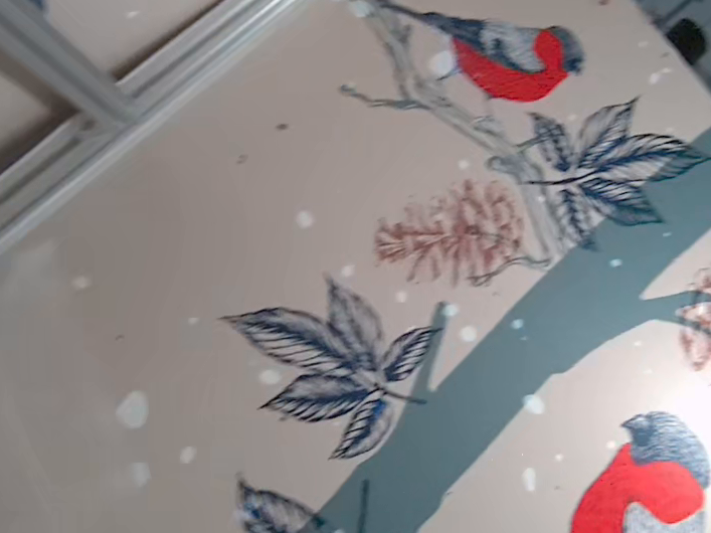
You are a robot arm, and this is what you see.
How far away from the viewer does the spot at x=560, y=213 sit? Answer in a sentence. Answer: The depth of the spot at x=560, y=213 is 75.6 centimeters.
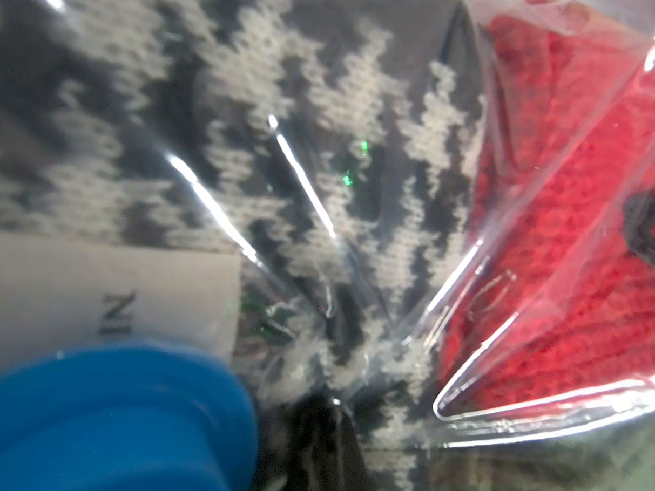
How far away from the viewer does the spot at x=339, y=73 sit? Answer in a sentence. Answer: The depth of the spot at x=339, y=73 is 6.6 centimeters.
